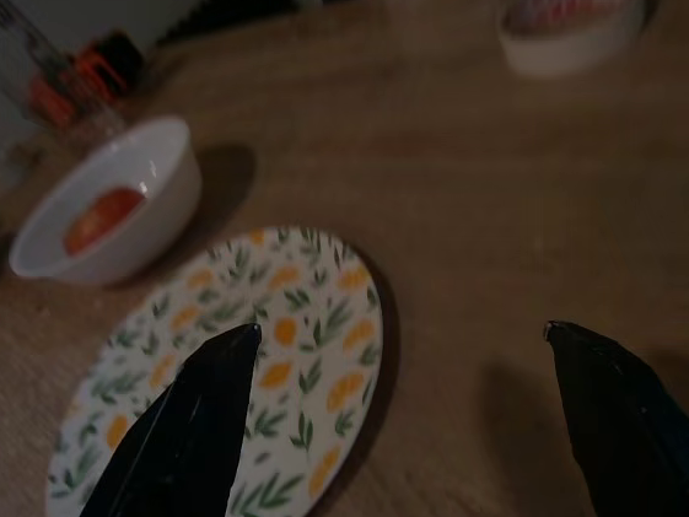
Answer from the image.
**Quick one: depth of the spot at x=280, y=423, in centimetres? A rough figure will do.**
~21 cm.

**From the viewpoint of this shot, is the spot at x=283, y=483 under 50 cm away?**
Yes.

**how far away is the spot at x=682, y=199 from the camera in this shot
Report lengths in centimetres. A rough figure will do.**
~20 cm.

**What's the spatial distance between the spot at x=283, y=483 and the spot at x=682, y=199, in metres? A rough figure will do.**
~0.20 m.

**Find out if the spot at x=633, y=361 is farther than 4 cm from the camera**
Yes.

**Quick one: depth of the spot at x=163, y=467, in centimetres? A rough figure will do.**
~7 cm.

